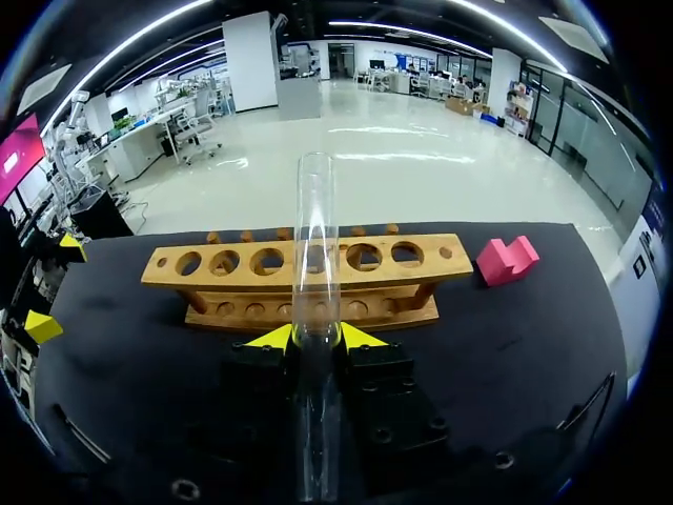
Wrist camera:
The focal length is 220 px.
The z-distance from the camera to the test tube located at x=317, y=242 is 0.11 meters.
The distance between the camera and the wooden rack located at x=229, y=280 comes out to 0.13 meters.
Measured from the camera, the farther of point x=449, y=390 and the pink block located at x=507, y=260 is the pink block located at x=507, y=260.
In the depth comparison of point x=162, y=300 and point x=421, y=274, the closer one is point x=421, y=274.
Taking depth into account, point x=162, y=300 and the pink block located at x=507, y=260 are 0.39 meters apart.
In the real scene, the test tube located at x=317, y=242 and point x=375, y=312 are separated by 0.10 meters, point to point.
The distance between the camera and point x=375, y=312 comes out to 0.18 meters.
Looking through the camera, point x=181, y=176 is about 2.15 meters away.
